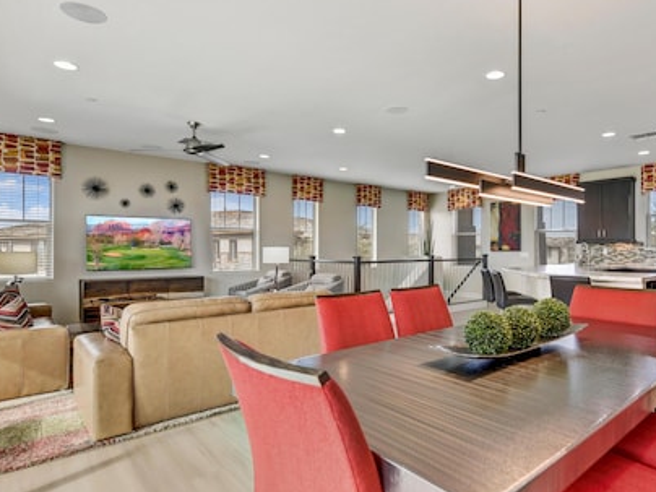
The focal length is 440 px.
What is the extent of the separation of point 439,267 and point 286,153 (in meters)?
5.00

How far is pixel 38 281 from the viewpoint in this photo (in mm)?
6648

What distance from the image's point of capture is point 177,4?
278 centimetres

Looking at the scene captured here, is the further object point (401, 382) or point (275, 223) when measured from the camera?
point (275, 223)

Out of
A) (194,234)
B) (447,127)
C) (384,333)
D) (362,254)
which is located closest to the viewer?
(384,333)

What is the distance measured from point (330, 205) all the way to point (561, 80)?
605 centimetres

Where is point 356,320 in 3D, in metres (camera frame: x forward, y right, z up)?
(2.29, 0.16, -0.39)

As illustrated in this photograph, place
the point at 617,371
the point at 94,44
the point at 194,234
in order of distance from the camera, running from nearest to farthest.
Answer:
the point at 617,371 → the point at 94,44 → the point at 194,234

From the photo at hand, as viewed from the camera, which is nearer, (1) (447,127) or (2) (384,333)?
(2) (384,333)

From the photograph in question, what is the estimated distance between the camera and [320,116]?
4884mm

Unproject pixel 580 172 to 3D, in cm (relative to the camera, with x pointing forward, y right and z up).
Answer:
(737, 460, 133)

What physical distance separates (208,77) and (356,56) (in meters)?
1.38

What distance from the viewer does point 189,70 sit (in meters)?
3.83

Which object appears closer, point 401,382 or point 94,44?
point 401,382

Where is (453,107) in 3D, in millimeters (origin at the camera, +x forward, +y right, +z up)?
(4317, 1298, 1403)

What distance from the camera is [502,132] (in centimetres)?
507

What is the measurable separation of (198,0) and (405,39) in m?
1.31

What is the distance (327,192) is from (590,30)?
6.72 m

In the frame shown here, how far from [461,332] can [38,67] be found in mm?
3928

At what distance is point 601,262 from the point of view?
23.5ft

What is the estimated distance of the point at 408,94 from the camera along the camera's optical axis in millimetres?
4044

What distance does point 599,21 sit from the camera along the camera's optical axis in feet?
8.32

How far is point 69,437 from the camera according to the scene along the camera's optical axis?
2983 mm
